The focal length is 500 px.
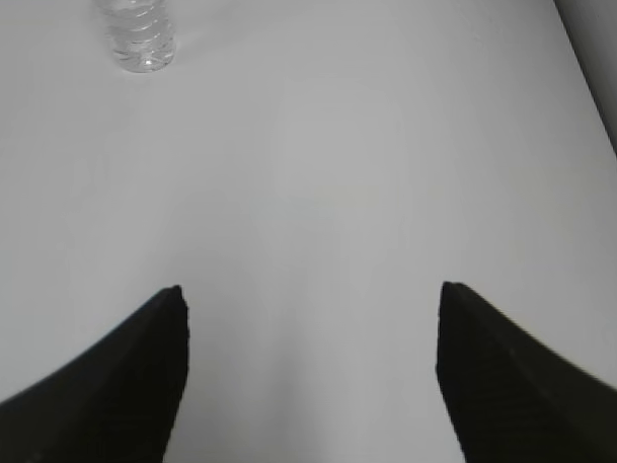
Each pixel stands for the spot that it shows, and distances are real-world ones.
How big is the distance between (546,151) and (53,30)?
483 mm

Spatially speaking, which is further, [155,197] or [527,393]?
[155,197]

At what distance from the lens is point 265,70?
47.8 cm

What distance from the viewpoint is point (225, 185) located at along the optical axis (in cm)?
40.2

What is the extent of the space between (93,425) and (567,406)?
0.067 m

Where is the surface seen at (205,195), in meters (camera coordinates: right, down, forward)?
(-0.082, -0.029, 0.396)

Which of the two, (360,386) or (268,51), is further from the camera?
(268,51)

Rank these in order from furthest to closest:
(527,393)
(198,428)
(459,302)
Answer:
(198,428) → (459,302) → (527,393)

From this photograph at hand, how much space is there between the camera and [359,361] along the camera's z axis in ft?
1.094

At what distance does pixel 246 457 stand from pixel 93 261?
17.2 centimetres

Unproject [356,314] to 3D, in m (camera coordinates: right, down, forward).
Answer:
(0.033, 0.058, 0.350)

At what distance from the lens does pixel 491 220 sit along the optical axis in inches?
15.72

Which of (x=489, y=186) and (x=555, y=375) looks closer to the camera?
(x=555, y=375)

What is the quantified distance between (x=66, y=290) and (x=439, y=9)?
0.468 metres

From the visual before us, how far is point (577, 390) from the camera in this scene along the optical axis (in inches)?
2.99

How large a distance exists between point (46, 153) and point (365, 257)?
0.271 meters

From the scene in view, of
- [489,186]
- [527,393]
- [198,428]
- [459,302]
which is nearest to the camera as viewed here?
[527,393]

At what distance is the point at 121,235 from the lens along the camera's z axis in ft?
1.221

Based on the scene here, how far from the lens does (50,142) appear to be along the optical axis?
1.362 feet

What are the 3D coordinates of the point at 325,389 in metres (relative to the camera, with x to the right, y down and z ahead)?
(0.011, 0.101, 0.322)

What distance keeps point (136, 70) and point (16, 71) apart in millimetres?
106

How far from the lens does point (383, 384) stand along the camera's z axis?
1.072 feet

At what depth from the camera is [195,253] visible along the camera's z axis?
367 mm
